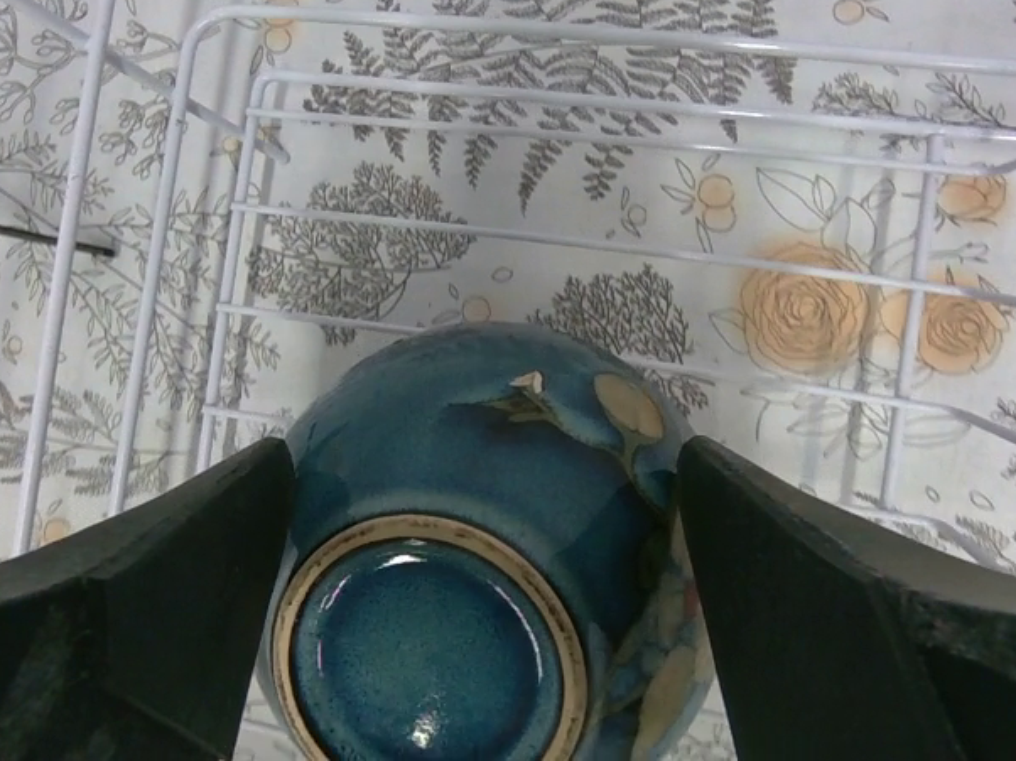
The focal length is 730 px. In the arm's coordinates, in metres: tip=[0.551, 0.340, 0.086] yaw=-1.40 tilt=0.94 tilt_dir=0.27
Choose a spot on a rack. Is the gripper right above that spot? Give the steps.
Rack: at (1015, 149)
Where the gripper would land: (484, 453)
Error right in the image ~ 0.144 m
Error up in the image ~ 0.083 m
Image right, in the arm's axes = (cos(yaw), sin(yaw)) = (cos(-1.40), sin(-1.40)) = (0.170, -0.985)
Image up, in the arm's axes = (-sin(yaw), cos(yaw)) = (0.985, 0.170)
Move = error right * image right + error up * image up = 0.144 * (0.170, -0.985) + 0.083 * (0.985, 0.170) = (0.106, -0.128) m
New position = tip + move = (0.551, 0.340) + (0.106, -0.128) = (0.657, 0.212) m
Distance to move = sqrt(0.106**2 + (-0.128)**2) = 0.166 m
Lined up (within 0.02 m)? 0.166 >= 0.02, so no
